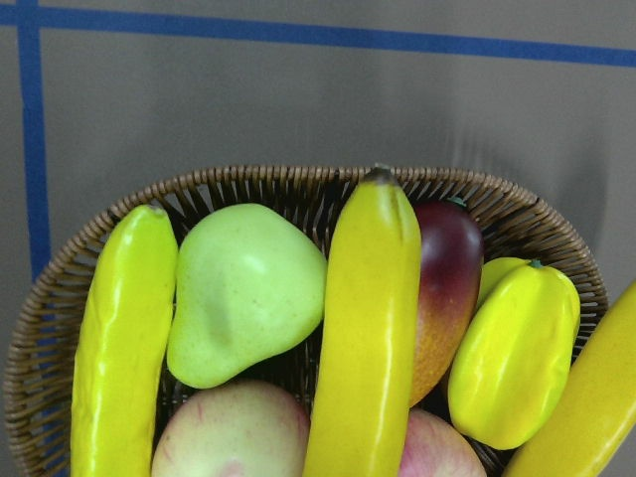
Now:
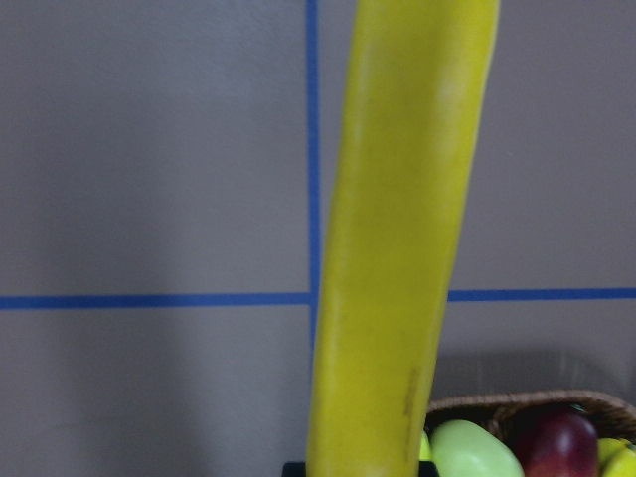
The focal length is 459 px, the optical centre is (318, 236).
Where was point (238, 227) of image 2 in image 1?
out of view
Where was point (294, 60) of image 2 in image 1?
out of view
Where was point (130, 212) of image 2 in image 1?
out of view
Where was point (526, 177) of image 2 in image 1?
out of view
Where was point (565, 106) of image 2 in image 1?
out of view
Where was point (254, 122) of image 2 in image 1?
out of view
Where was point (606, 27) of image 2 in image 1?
out of view
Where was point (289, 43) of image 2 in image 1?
out of view
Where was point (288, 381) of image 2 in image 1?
out of view
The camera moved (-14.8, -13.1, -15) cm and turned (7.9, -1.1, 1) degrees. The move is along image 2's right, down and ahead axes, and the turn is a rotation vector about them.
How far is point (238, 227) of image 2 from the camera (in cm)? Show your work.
Same point in image 1: out of view, so can't triangulate
Depth ≈ 37.2 cm
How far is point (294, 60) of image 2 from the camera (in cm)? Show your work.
Same point in image 1: out of view, so can't triangulate
Depth ≈ 37.3 cm
